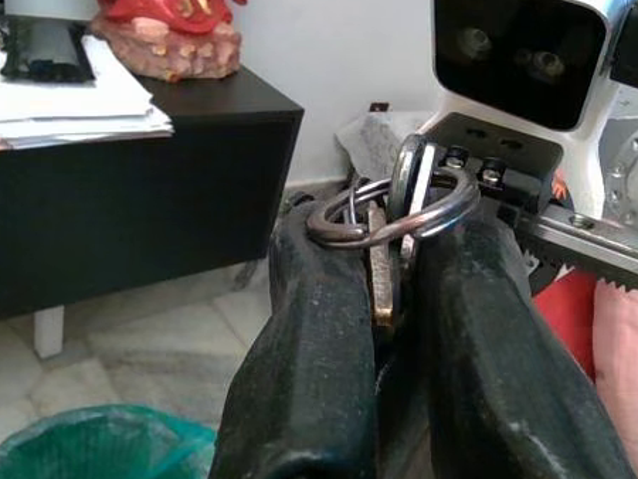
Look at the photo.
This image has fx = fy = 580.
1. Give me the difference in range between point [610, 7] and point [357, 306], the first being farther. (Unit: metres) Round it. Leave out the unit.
0.04
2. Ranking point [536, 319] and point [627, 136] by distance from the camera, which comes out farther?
point [627, 136]
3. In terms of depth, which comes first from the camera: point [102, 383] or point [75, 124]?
point [75, 124]
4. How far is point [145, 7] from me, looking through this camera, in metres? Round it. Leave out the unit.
0.87
